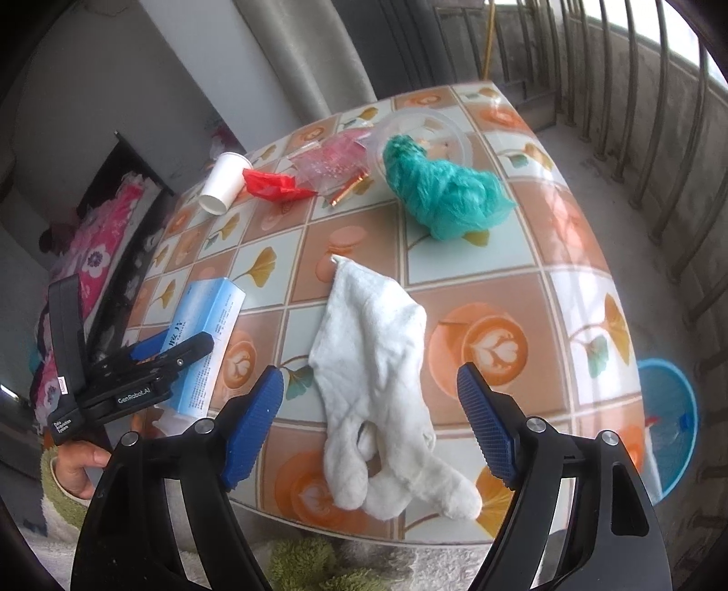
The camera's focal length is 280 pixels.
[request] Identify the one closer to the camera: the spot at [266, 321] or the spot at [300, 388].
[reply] The spot at [300, 388].
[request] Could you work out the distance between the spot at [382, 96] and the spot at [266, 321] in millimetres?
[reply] Around 882 mm.
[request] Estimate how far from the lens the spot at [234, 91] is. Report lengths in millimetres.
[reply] Around 679 mm.
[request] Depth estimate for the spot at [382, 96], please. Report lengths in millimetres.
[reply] Around 753 mm.
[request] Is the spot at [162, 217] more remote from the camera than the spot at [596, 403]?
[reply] Yes.
